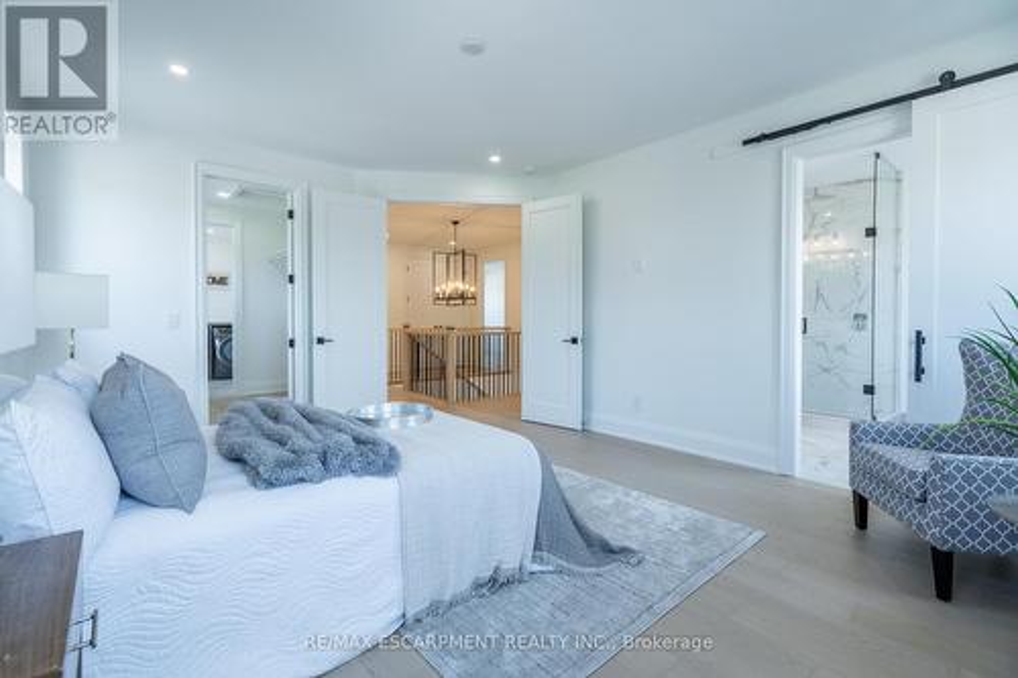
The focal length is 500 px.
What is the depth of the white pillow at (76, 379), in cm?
173.5
